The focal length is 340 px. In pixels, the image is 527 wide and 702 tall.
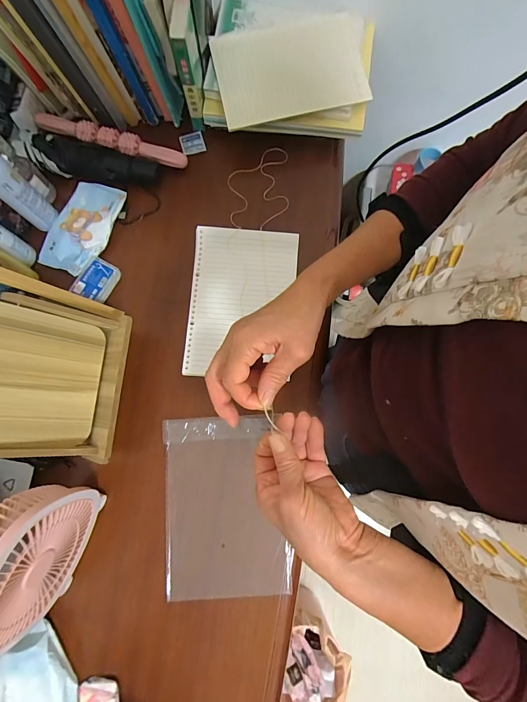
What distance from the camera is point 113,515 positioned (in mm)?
516

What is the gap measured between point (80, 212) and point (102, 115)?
0.192m

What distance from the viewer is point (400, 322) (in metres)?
0.255

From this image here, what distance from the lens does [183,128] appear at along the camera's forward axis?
0.643 metres

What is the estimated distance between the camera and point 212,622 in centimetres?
47.9

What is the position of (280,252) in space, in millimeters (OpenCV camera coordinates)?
(30, -170, 582)

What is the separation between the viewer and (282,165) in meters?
0.620

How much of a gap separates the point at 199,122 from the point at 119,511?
680mm

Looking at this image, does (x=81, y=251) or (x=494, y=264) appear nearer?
(x=494, y=264)

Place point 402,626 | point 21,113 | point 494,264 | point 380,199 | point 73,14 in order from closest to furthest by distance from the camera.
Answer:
point 494,264 → point 402,626 → point 380,199 → point 73,14 → point 21,113

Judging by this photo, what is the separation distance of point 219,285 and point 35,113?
46.5 centimetres

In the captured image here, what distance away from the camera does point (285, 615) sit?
497 millimetres

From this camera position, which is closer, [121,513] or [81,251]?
[121,513]

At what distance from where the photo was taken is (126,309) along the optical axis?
1.871 feet

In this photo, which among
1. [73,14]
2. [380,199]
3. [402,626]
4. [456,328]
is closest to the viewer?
[456,328]

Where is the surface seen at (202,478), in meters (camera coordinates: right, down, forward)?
(-0.095, 0.199, 0.525)

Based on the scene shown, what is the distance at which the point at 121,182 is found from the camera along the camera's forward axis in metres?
0.591

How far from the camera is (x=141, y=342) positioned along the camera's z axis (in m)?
0.564

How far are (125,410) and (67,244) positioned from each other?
302 millimetres

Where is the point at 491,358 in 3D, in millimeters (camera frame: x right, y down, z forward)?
(126, 4, 185)

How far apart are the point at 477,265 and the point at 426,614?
257 mm

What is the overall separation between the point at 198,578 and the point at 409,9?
956 millimetres

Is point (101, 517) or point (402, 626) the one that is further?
point (101, 517)
